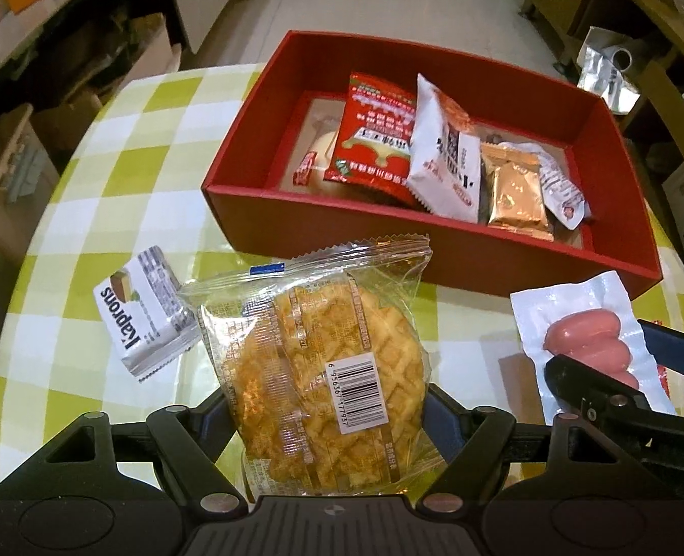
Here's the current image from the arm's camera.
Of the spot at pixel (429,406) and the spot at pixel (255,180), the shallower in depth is the spot at pixel (429,406).
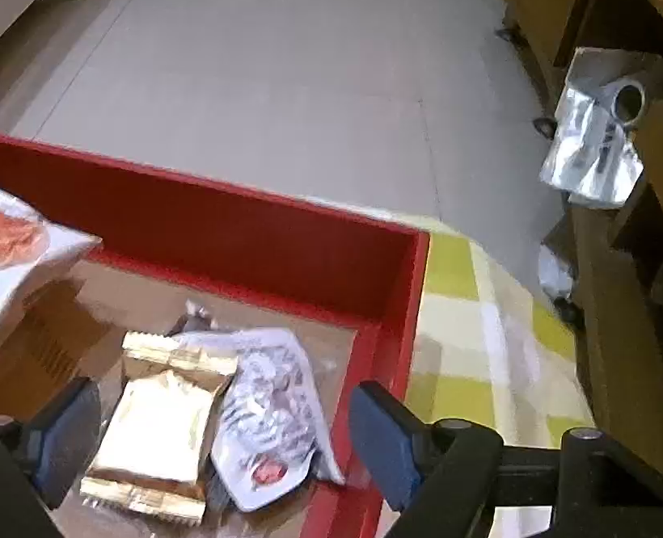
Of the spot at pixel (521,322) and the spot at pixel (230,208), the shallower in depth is the spot at pixel (230,208).
